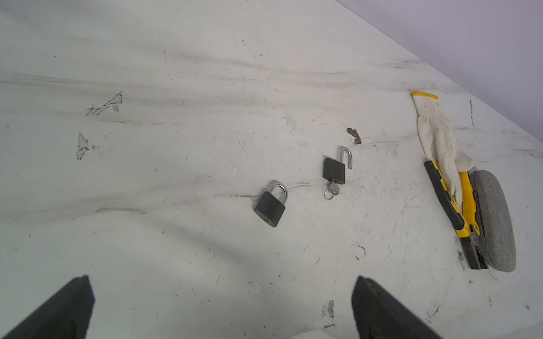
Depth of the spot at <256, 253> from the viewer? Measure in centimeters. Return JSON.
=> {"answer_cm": 32.6}
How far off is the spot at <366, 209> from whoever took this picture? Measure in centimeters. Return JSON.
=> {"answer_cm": 43.4}
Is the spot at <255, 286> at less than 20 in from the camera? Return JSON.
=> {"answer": true}
